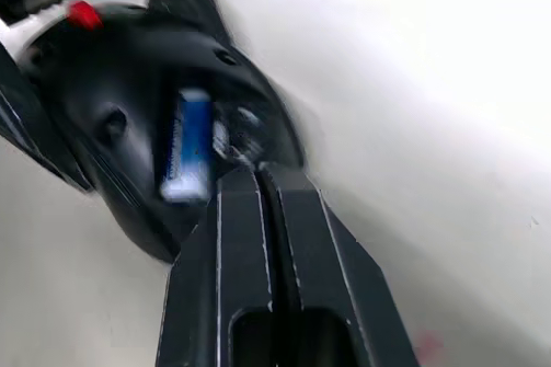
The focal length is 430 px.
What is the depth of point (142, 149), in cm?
10.8
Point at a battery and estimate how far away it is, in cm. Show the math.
Position in the image: (188, 147)
Opposite edges: (171, 143), (211, 149)
Apparent size = sqrt((211 - 171)^2 + (149 - 143)^2) = 40 px
Real size ≈ 1.0 cm
Distance = focal length * real size / apparent size = 430 * 1.0 / 40 = 10.8 cm
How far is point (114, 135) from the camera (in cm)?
11.0
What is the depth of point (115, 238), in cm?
11.4
